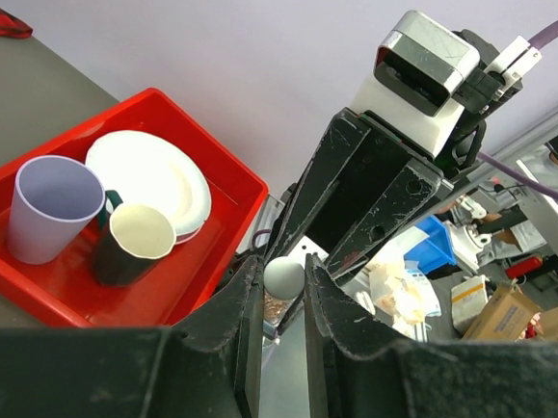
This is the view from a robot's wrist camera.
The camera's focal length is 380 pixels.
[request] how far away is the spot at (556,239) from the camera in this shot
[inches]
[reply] I'd estimate 34.7 in.
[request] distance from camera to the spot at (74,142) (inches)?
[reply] Its depth is about 21.0 in.
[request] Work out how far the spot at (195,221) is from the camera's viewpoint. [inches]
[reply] Looks like 24.4 in.
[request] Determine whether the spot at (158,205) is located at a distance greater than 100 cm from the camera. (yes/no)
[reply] no
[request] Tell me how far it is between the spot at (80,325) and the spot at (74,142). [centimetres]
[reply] Roughly 27.2 cm in a straight line.
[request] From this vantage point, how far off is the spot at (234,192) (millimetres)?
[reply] It's 766 mm away.
